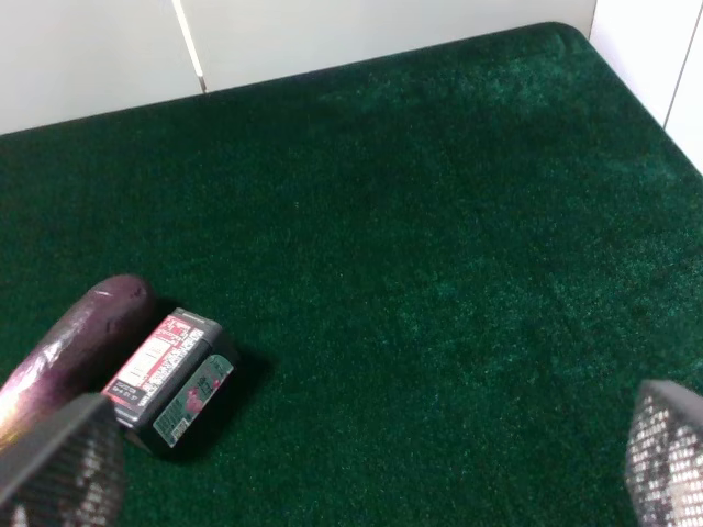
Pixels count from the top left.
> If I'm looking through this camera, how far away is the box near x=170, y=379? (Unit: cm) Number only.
39.6
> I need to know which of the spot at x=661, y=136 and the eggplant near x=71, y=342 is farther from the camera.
spot at x=661, y=136
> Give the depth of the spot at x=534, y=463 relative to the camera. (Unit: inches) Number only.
15.3
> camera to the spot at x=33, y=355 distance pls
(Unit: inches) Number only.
16.7
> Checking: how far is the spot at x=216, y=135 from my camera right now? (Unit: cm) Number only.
61.7
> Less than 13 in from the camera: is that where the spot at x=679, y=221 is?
no
